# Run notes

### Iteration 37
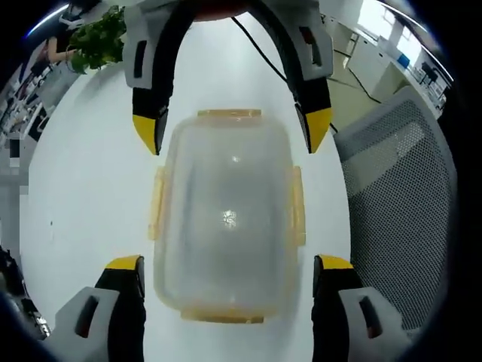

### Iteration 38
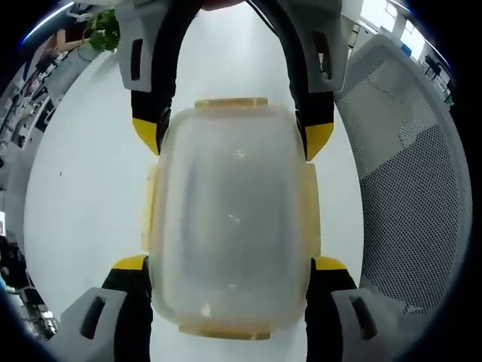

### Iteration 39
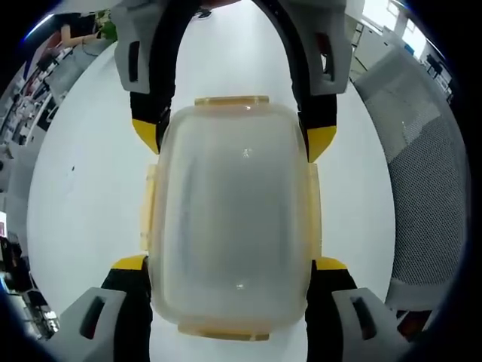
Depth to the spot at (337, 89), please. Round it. Close to 6 centimetres.
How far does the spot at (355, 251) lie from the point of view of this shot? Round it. Estimated at 14 centimetres.
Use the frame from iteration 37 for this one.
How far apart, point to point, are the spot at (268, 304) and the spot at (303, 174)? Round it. Roughly 17 centimetres.
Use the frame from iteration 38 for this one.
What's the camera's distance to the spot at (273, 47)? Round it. Looks like 27 centimetres.
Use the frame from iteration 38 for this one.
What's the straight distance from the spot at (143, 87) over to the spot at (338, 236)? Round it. ~23 centimetres
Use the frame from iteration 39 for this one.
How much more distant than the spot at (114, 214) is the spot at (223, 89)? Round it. About 4 centimetres further away.
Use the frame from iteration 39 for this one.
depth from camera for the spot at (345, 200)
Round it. The depth is 15 centimetres.
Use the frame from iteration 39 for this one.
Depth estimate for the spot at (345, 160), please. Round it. It's about 17 centimetres away.
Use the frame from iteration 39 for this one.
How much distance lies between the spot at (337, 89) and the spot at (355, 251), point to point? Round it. About 17 centimetres.
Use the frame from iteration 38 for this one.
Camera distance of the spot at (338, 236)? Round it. Around 15 centimetres.
